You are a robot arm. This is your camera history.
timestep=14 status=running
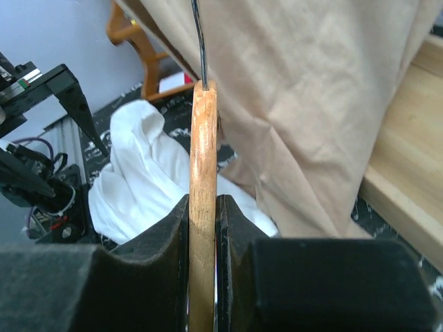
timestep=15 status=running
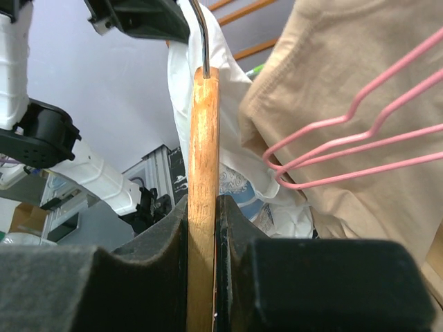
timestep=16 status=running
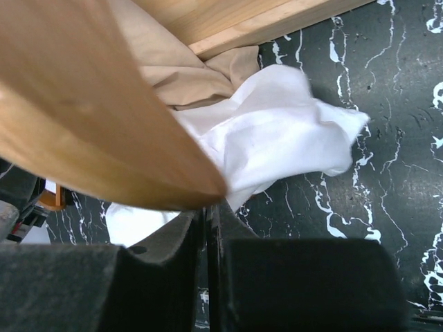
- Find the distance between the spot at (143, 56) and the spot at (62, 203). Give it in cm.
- They're about 44.8 cm apart.
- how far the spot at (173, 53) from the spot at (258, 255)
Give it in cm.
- The distance is about 37.0 cm.
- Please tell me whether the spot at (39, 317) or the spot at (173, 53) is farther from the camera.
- I think the spot at (173, 53).
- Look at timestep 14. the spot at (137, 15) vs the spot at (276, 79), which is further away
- The spot at (276, 79).
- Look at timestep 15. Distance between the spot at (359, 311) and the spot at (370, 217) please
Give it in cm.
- Somewhere around 41.5 cm.
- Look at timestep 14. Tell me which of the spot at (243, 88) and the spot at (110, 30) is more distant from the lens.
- I think the spot at (110, 30).
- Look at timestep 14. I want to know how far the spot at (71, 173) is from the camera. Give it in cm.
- Roughly 59.1 cm from the viewpoint.
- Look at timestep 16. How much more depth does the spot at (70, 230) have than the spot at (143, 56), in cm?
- 30.6 cm farther.
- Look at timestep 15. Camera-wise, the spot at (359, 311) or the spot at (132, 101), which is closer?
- Should be the spot at (359, 311).
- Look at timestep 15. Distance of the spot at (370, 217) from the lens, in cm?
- Around 39.0 cm.
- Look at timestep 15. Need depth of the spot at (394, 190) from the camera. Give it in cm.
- About 38.1 cm.
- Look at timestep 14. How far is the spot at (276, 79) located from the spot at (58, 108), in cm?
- I get 67.5 cm.
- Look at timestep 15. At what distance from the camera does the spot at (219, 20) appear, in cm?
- 54.4 cm, roughly.
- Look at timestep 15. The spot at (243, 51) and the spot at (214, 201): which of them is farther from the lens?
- The spot at (243, 51) lies farther out.
